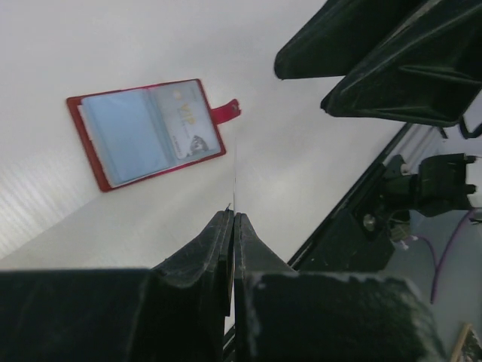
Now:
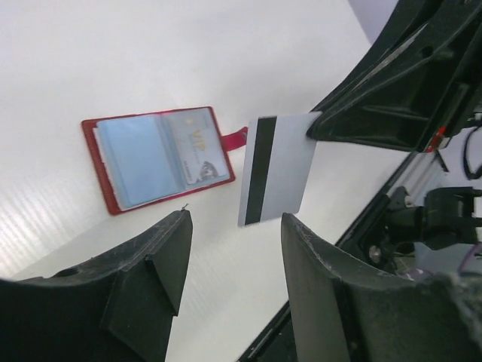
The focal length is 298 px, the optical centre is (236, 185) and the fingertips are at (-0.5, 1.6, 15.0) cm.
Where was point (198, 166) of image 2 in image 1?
[188, 140]
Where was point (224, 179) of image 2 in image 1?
[214, 153]
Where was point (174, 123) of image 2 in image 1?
[161, 97]
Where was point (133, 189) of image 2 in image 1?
[123, 166]
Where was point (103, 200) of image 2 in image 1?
[93, 177]
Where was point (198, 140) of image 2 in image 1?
[187, 114]
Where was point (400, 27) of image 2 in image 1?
out of view
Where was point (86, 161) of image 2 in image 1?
[73, 139]
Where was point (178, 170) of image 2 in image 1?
[168, 145]
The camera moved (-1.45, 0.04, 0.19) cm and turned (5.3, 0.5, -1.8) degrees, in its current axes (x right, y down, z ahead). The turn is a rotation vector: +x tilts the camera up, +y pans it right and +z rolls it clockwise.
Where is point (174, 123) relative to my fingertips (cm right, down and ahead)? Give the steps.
In image 1: (161, 97)
Lens distortion: small
Without the rotation = (161, 97) rotated by (-5.3, -0.5, 1.8) degrees = (162, 124)
Shift in x = 162 - 174 = -12 px
Pixels from centre = 162 - 236 = -74 px
Depth = (focal length · move right - pixels from centre · move ahead) / shift = (298 · (-1.45) - (-74) · 0.19) / (-12) = (-432.1 - (-14.06)) / (-12) = -418.04 / (-12) = 34.8 cm
Right of the camera = (x - centre x) · depth / focal length = (174 - 236) · 34.8 / 298 = -7.2 cm
Down from the camera = (y - centre y) · depth / focal length = (123 - 185) · 34.8 / 298 = -7.2 cm
From the fingertips = (right, down, depth) - fingertips = (-7.2, -7.2, 34.8) - (-0.5, 1.6, 15.0) = (-6.7, -8.8, 19.8) cm
Would closing now pinch that exact spot? no
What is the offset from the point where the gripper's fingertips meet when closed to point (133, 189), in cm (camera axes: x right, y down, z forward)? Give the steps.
In image 1: (123, 166)
Lens distortion: small
Without the rotation = (123, 166) rotated by (-5.3, -0.5, 1.8) degrees = (120, 190)
Shift in x = 120 - 133 = -13 px
Pixels from centre = 120 - 236 = -116 px
Depth = (focal length · move right - pixels from centre · move ahead) / shift = (298 · (-1.45) - (-116) · 0.19) / (-13) = (-432.1 - (-22.04)) / (-13) = -410.06 / (-13) = 31.5 cm
Right of the camera = (x - centre x) · depth / focal length = (133 - 236) · 31.5 / 298 = -10.9 cm
Down from the camera = (y - centre y) · depth / focal length = (189 - 185) · 31.5 / 298 = 0.4 cm
From the fingertips = (right, down, depth) - fingertips = (-10.9, 0.4, 31.5) - (-0.5, 1.6, 15.0) = (-10.4, -1.2, 16.5) cm
Would closing now pinch that exact spot? no
